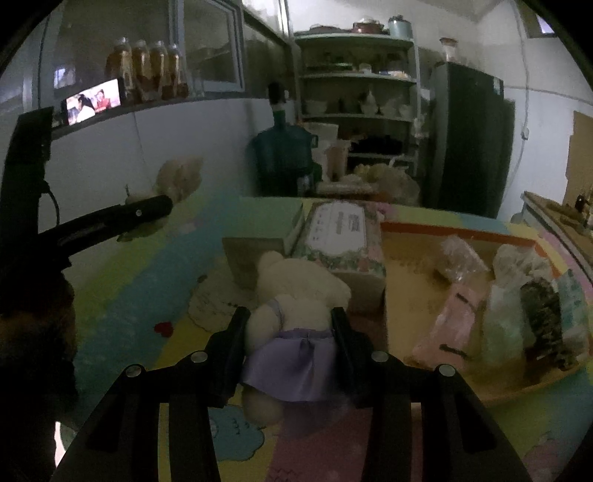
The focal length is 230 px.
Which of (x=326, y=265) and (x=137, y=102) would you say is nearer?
(x=326, y=265)

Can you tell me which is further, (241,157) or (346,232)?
(241,157)

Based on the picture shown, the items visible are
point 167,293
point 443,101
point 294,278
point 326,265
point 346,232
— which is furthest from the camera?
point 443,101

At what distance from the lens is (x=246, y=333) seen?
96 millimetres

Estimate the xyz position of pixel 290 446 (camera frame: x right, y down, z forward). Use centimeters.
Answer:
(-0.1, 13.4, 11.6)

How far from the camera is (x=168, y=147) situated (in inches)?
18.70

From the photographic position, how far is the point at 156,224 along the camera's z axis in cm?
17.4

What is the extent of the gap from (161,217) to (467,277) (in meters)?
0.307

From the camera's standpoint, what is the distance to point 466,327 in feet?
0.485

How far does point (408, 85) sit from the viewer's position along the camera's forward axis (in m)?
1.358

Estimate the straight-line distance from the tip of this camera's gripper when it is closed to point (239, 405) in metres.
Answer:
0.093

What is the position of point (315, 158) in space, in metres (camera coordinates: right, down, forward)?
(0.137, -0.539, 1.225)

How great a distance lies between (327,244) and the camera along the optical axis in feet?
0.676

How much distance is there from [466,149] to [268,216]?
6.183 ft

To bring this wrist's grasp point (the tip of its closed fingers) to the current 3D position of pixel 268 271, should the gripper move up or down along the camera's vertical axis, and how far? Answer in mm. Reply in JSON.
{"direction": "up", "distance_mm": 27}

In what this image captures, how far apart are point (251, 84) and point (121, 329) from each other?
1.330 m

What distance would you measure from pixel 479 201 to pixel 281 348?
2.191 m

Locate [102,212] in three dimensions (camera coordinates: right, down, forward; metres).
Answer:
(-0.117, -0.025, 0.104)

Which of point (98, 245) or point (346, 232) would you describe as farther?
point (98, 245)

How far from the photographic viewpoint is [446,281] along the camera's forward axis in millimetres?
219

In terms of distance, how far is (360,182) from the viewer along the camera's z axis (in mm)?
1106

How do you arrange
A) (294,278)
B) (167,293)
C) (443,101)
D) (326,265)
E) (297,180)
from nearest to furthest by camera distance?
(294,278) → (326,265) → (167,293) → (297,180) → (443,101)

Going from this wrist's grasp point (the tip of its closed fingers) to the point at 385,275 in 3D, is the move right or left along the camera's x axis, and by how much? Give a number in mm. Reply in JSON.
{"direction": "right", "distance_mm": 76}

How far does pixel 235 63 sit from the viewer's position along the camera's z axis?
33.10 inches

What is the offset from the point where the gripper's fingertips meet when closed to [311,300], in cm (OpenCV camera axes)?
(0.8, -1.4, -2.1)

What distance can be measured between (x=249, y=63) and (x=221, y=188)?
0.875 metres

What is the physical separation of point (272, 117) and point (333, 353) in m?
1.350
